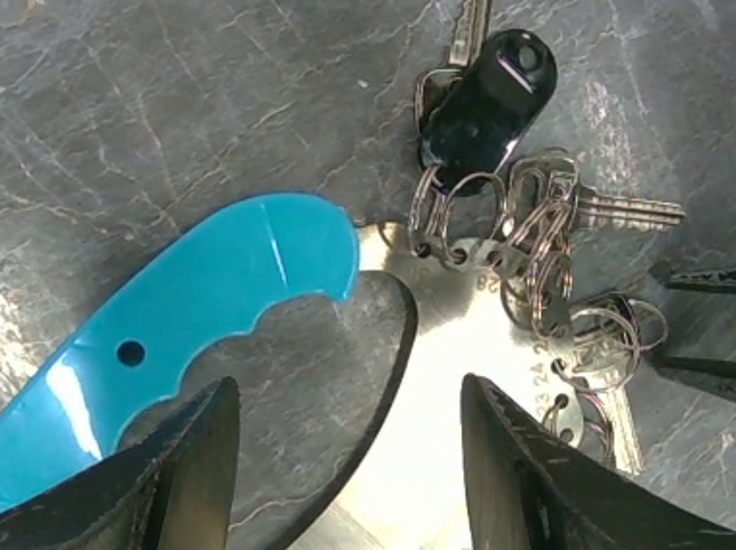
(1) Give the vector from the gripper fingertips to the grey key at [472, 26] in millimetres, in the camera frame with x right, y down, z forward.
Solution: (31, -89, 42)
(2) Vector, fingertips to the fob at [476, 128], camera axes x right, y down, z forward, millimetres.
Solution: (31, -62, 38)
